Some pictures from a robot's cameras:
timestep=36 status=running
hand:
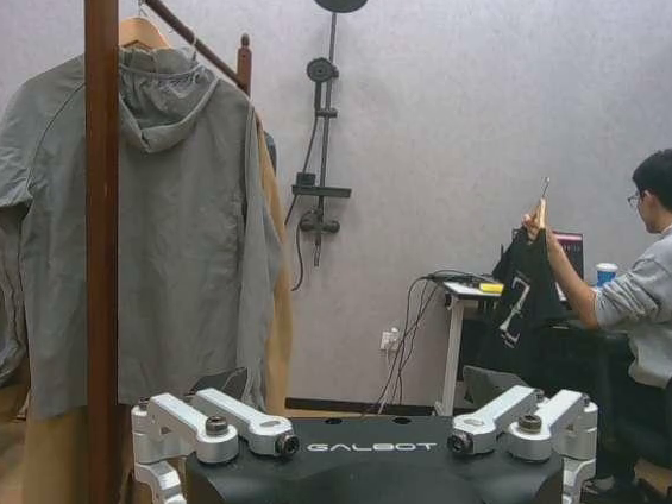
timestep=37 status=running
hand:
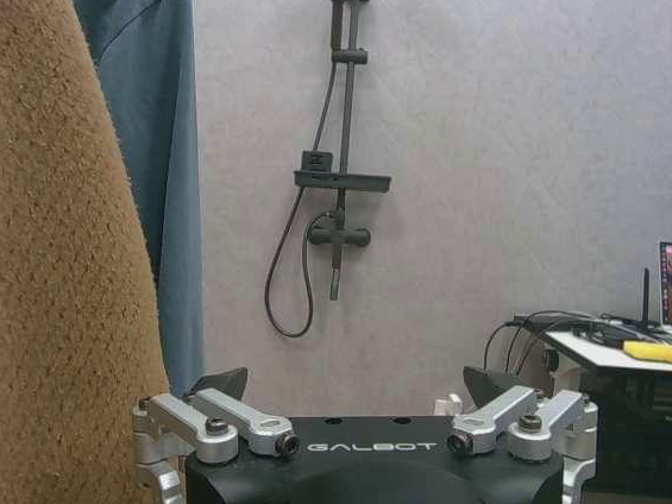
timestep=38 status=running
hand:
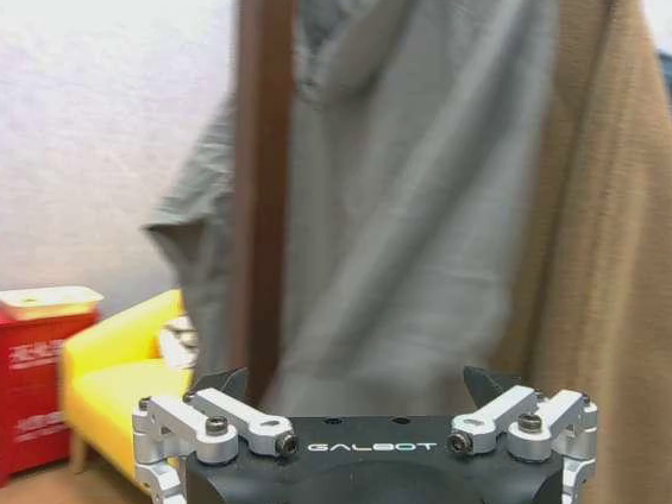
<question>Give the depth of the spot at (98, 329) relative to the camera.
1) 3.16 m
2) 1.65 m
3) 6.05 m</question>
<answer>2) 1.65 m</answer>
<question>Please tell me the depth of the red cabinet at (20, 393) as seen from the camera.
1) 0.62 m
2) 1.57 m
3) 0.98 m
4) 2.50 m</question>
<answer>2) 1.57 m</answer>
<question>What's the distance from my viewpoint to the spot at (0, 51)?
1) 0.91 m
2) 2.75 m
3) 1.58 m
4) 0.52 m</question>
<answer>3) 1.58 m</answer>
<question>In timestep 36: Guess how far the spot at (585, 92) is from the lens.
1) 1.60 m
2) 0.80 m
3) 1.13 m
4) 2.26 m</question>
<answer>4) 2.26 m</answer>
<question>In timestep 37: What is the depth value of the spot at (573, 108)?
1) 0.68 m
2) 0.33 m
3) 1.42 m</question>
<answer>3) 1.42 m</answer>
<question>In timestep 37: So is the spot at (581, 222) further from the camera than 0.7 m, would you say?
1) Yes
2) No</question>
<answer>1) Yes</answer>
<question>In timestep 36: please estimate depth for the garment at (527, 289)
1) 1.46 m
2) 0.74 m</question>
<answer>1) 1.46 m</answer>
